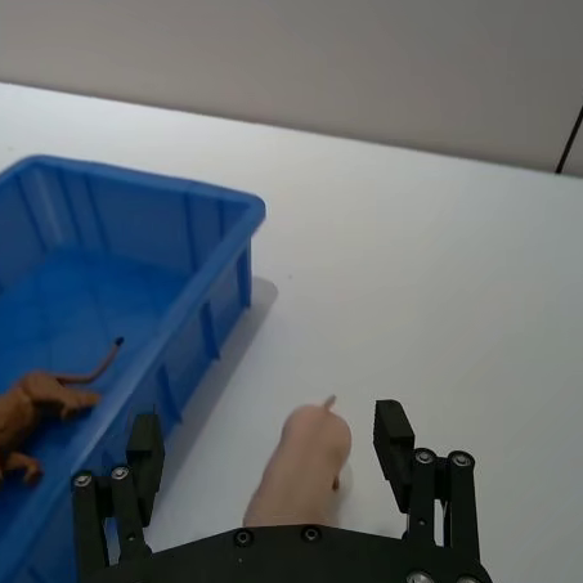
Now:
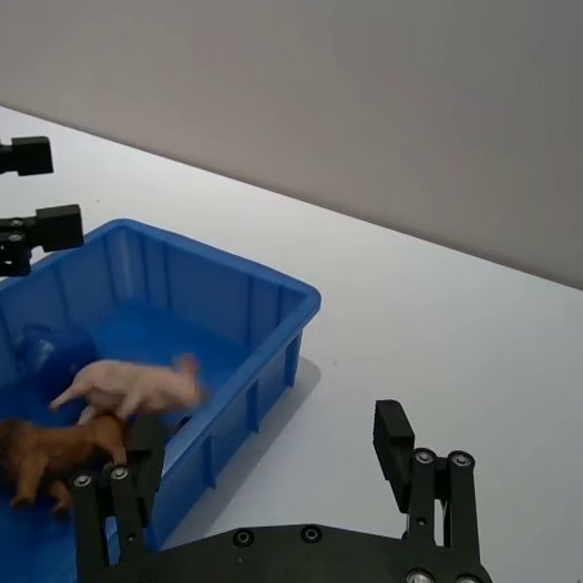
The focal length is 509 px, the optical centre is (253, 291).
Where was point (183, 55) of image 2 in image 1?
out of view
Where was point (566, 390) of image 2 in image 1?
[527, 267]
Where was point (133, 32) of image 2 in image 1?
out of view
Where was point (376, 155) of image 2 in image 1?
[305, 55]
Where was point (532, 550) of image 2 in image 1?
[512, 425]
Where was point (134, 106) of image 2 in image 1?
[34, 39]
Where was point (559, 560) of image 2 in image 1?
[539, 429]
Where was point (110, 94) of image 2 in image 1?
[4, 29]
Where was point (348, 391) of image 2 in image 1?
[308, 303]
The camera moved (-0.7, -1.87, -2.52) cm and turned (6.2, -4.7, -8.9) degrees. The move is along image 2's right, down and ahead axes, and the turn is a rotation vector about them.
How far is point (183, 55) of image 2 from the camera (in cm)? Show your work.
Same point in image 1: out of view, so can't triangulate
Depth: about 57.5 cm
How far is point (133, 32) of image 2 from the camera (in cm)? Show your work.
Same point in image 1: out of view, so can't triangulate
Depth: about 59.4 cm
